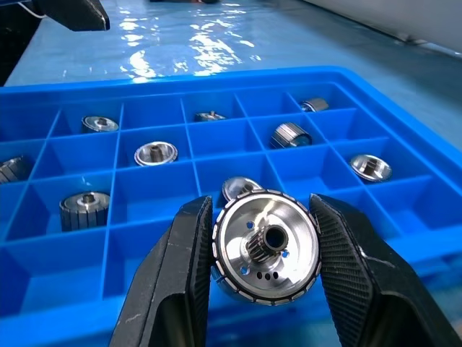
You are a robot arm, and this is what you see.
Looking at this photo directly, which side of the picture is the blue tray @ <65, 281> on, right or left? left
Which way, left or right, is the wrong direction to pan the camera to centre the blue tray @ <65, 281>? right
